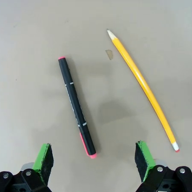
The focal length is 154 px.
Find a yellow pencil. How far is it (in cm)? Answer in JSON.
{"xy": [142, 83], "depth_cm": 17.2}
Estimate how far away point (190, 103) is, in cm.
17.2
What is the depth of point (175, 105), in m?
0.18
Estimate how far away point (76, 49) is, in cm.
18.0
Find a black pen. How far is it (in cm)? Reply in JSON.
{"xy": [76, 106], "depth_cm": 18.4}
